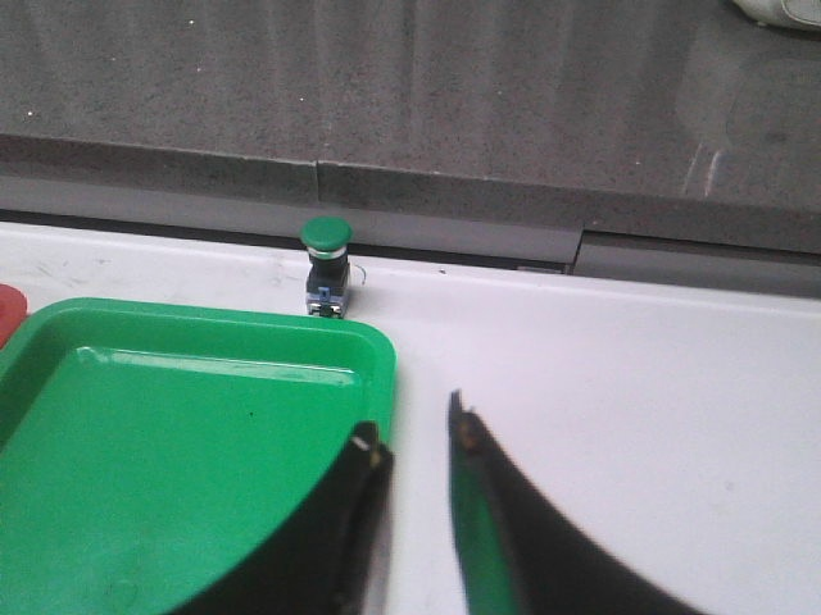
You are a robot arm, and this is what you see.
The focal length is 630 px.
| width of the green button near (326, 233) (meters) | 0.038 |
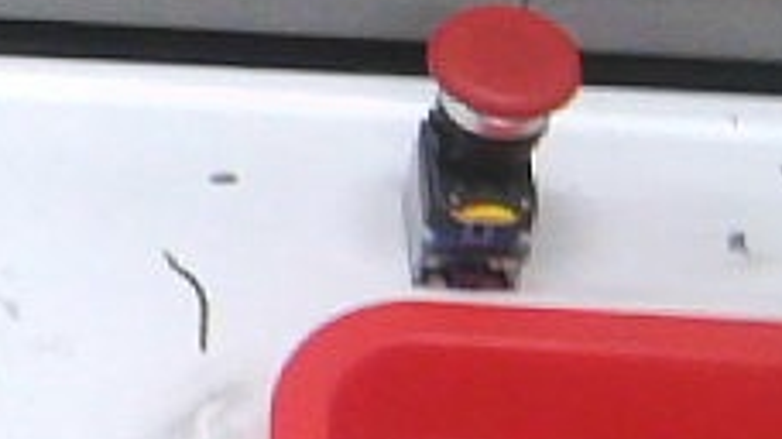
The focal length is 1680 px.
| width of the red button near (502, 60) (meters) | 0.037 |
